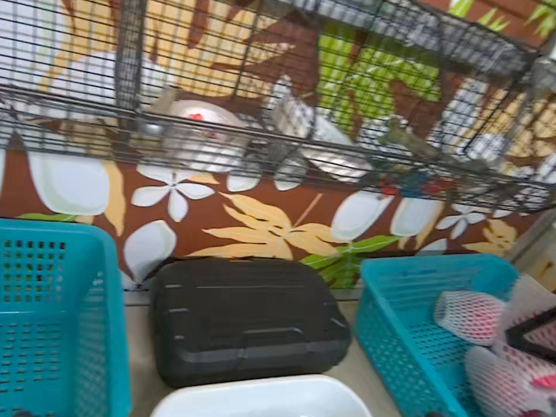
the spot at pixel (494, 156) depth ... 597 millimeters
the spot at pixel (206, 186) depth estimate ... 469 millimeters
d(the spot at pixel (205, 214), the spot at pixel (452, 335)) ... 472 millimeters
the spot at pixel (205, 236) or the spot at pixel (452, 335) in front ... the spot at pixel (205, 236)
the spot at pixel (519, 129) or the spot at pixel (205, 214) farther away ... the spot at pixel (519, 129)
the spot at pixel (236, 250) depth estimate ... 558 millimeters
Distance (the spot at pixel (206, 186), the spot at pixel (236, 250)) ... 123 millimeters
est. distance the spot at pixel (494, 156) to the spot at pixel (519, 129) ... 59 millimeters
